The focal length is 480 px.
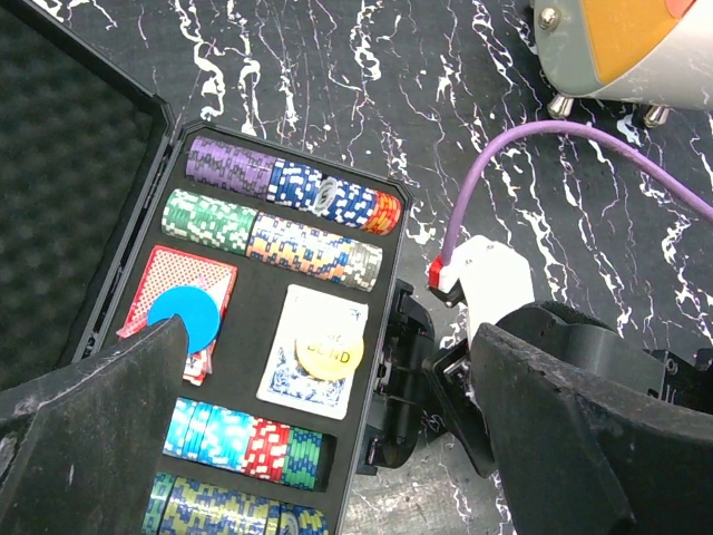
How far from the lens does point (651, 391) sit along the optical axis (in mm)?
213

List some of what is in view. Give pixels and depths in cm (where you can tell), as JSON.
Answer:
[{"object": "red deck", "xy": [168, 279], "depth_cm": 35.3}, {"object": "yellow button", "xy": [328, 353], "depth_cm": 35.0}, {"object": "blue round button", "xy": [184, 315]}, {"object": "blue deck", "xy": [299, 379], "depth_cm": 35.5}]

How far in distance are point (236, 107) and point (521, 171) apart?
308 mm

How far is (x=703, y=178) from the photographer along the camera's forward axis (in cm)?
58.4

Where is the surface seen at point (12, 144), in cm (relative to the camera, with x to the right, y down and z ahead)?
(-23.7, -8.5, 31.8)

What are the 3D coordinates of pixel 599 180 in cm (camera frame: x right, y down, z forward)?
(27.1, -9.8, 55.0)

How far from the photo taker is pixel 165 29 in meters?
0.484

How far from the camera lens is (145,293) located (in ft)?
1.137

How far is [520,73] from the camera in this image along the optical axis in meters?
0.571

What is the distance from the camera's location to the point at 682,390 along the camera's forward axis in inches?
8.74

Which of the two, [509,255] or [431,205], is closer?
[509,255]

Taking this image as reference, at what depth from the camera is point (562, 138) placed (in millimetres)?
555

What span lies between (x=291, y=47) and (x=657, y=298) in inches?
18.53

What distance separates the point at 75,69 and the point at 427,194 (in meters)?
0.326

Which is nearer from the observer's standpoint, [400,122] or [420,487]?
[420,487]

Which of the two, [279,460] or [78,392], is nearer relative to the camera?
[78,392]

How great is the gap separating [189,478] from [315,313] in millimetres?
146

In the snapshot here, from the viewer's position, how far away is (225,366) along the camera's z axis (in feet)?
1.156
